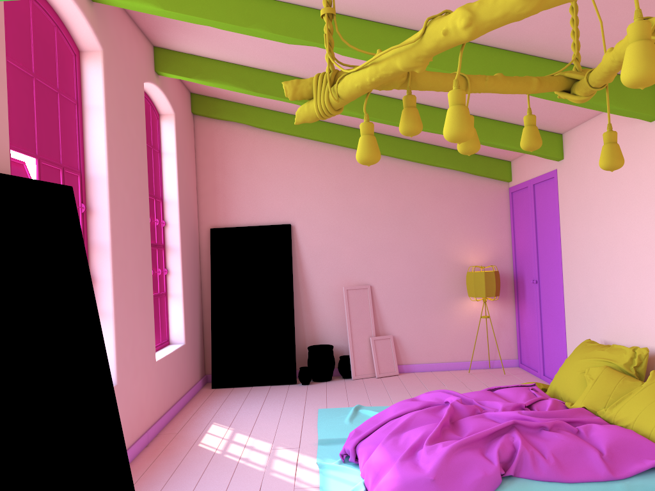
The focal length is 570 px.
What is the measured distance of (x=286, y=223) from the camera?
8141 mm

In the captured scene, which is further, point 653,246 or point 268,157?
point 268,157

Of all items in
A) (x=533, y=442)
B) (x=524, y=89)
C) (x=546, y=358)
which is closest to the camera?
(x=524, y=89)

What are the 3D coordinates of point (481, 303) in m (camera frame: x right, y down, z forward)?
(2.21, 0.74, 8.14)

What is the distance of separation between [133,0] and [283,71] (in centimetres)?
203

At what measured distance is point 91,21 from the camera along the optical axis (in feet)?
15.0

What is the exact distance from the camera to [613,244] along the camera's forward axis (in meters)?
5.32

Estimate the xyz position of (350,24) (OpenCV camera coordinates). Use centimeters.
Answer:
(18, -179, 447)

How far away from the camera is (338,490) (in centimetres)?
408

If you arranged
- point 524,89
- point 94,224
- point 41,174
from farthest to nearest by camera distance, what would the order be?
point 94,224, point 41,174, point 524,89

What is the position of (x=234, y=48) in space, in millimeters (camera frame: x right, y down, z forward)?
(-951, -2083, 5794)

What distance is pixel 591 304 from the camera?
5813mm

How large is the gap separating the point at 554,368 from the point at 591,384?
7.93ft

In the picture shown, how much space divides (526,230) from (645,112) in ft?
10.6

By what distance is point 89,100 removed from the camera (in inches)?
188

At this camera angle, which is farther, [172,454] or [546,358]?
[546,358]

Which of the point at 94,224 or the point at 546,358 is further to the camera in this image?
the point at 546,358

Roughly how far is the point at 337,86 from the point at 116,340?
3361mm

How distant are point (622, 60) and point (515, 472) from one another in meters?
2.61

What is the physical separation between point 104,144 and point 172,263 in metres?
2.53

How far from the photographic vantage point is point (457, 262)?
815cm

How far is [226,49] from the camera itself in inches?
232

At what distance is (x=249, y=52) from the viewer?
584cm
